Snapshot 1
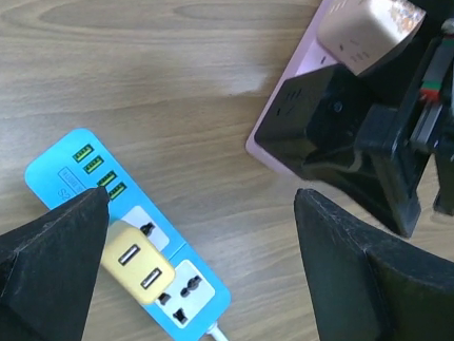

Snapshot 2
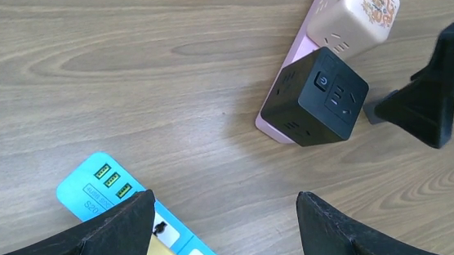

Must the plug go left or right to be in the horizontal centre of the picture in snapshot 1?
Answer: Right.
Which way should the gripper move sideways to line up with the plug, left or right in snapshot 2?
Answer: Right.
